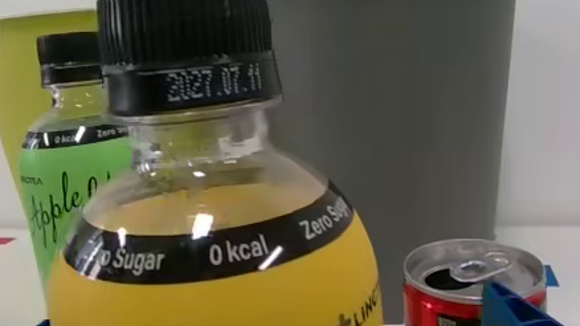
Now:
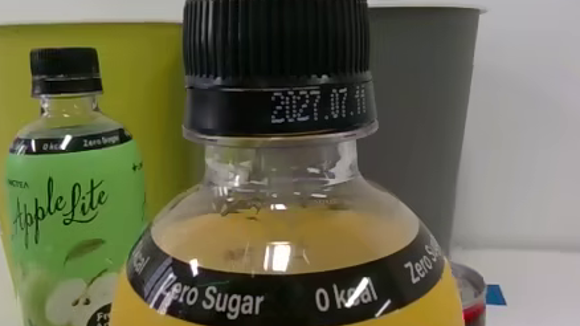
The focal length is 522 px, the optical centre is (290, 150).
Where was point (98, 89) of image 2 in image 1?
hidden
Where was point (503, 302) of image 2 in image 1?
[556, 283]
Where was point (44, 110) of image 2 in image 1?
[55, 101]
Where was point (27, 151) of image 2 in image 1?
[39, 145]
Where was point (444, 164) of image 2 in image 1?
[486, 139]
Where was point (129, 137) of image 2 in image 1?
hidden
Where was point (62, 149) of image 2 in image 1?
[76, 141]
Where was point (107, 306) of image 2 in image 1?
hidden
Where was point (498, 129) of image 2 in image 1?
[541, 98]
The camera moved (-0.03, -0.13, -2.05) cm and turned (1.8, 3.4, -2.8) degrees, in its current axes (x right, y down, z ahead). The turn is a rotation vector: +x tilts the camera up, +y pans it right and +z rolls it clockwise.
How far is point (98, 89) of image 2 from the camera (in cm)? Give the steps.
Match in image 1: hidden, so can't triangulate
Depth ≈ 25.1 cm
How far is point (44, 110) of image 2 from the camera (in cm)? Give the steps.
Match in image 1: (55, 101)
Lens distortion: small
With the camera's turn undone = (55, 101) rotated by (-1.8, -3.4, 2.8) degrees = (20, 104)
Shift in x = 20 - 44 = -24 px
Pixels from centre = 20 - 290 = -270 px
Depth = (focal length × move right - pixels from centre × move ahead) / shift = (522 × (-0.03) - (-270) × (-2.05)) / (-24) = (-15.66 - 553.5) / (-24) = -569.16 / (-24) = 23.7 cm
